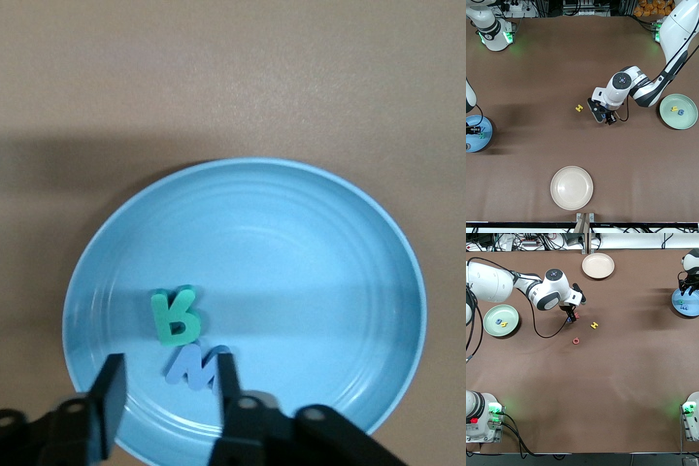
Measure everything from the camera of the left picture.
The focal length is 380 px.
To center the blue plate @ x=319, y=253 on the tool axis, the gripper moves 8.1 centimetres right and 4.4 centimetres up.
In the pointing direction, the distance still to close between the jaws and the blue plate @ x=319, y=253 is 5.1 centimetres.
